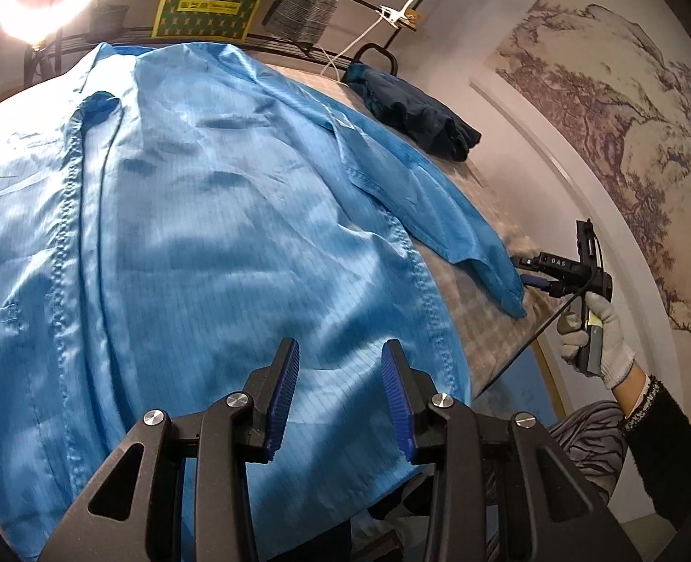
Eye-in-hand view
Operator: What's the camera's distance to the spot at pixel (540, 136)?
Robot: 85.2 cm
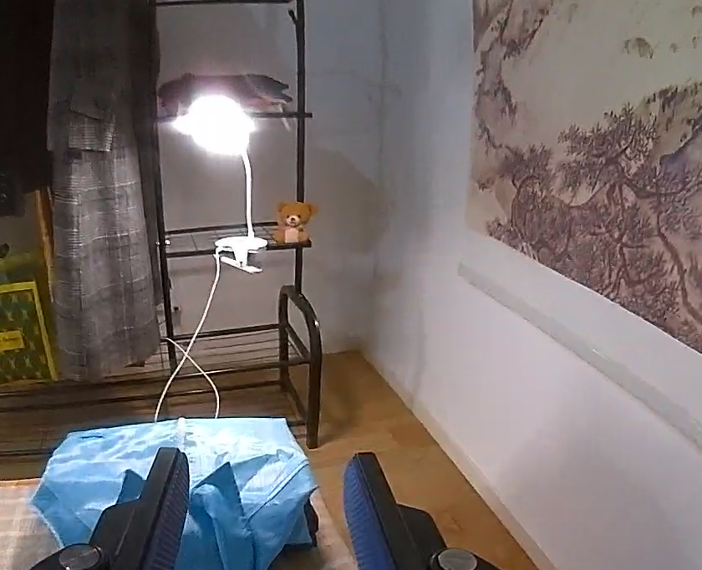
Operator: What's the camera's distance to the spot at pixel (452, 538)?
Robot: 106.0 cm
